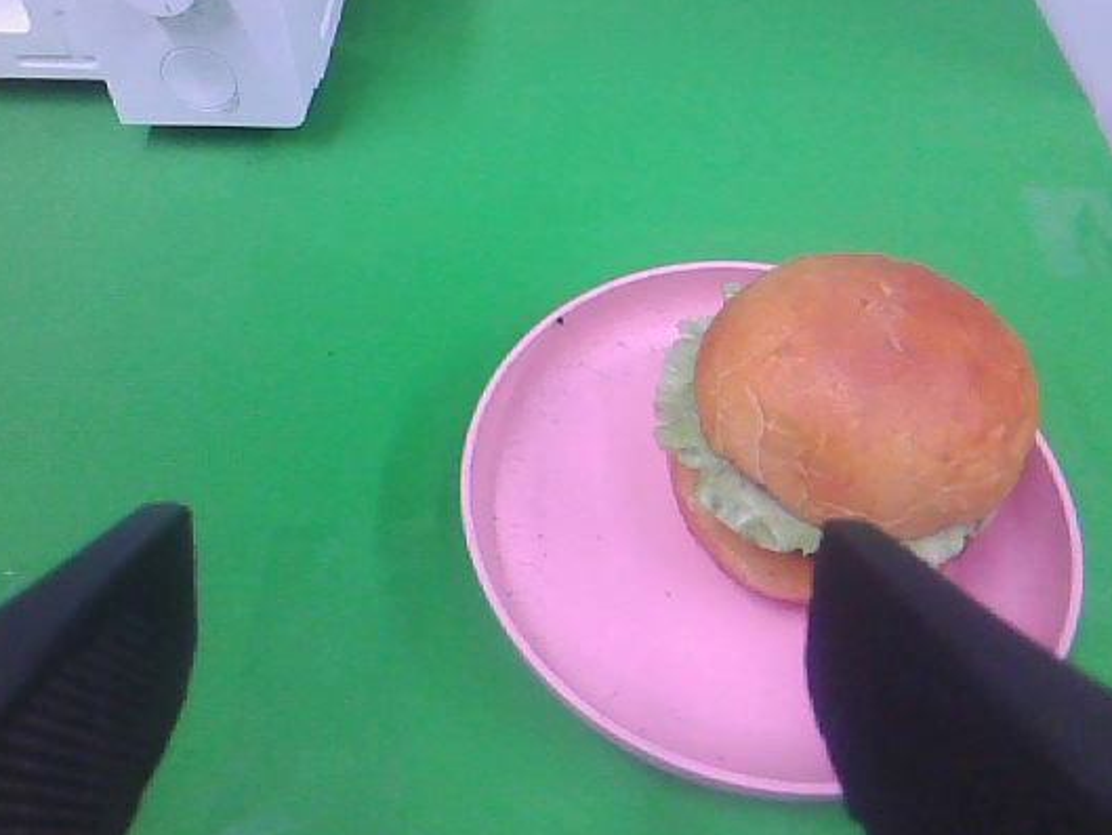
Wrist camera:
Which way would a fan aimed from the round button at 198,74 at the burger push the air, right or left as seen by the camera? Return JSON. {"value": "right"}
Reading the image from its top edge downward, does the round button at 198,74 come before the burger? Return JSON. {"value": "yes"}
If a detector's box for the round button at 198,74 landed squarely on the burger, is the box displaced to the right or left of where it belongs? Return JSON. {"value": "right"}
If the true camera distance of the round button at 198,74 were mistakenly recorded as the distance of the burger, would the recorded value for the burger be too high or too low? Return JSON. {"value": "too high"}
